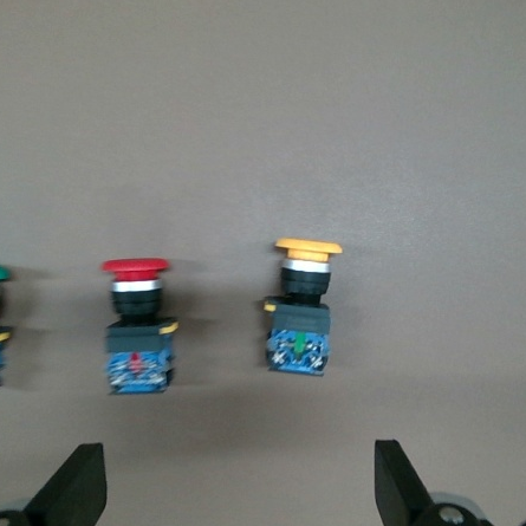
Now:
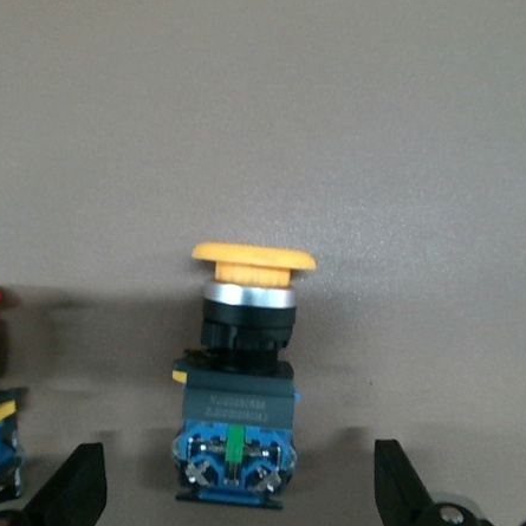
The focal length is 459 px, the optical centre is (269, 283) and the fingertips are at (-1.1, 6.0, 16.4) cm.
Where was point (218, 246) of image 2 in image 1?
[290, 240]
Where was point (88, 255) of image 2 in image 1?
[212, 243]
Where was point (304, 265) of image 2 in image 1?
[336, 250]
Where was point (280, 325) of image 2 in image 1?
[322, 282]
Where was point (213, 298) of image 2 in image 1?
[287, 267]
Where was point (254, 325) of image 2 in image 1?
[309, 281]
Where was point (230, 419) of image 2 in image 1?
[297, 329]
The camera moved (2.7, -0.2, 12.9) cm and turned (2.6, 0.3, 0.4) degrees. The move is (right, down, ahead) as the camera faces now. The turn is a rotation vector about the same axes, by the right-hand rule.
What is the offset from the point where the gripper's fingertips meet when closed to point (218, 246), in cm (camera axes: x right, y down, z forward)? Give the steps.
In image 1: (290, 240)
Lens distortion: small
Without the rotation = (290, 240) rotated by (-2.6, -0.3, -0.4) degrees = (287, 261)
Shift in x = 287 - 218 = 69 px
Pixels from centre = 287 - 269 = 18 px
Depth = (focal length * move right - pixels from centre * move ahead) / shift = (459 * 2.7 - 18 * 12.9) / 69 = (1239.3 - 232.2) / 69 = 1007.1 / 69 = 14.6 cm
Right of the camera = (x - centre x) * depth / focal length = (218 - 269) * 14.6 / 459 = -1.6 cm
Down from the camera = (y - centre y) * depth / focal length = (246 - 283) * 14.6 / 459 = -1.2 cm
Offset = (right, down, depth) - fingertips = (-1.6, -1.2, 14.6) - (-1.1, 6.0, 16.4) = (-0.5, -7.2, -1.8) cm
Between the fingers? no
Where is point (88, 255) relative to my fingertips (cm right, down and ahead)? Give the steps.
In image 1: (212, 243)
Lens distortion: small
Without the rotation = (212, 243) rotated by (-2.6, -0.3, -0.4) degrees = (210, 264)
Shift in x = 210 - 88 = 122 px
Pixels from centre = 210 - 269 = -59 px
Depth = (focal length * move right - pixels from centre * move ahead) / shift = (459 * 2.7 - (-59) * 12.9) / 122 = (1239.3 - (-761.1)) / 122 = 2000.4 / 122 = 16.4 cm
Right of the camera = (x - centre x) * depth / focal length = (88 - 269) * 16.4 / 459 = -6.5 cm
Down from the camera = (y - centre y) * depth / focal length = (255 - 283) * 16.4 / 459 = -1.0 cm
Offset = (right, down, depth) - fingertips = (-6.5, -1.0, 16.4) - (-1.1, 6.0, 16.4) = (-5.4, -7.0, 0.0) cm
Between the fingers? no
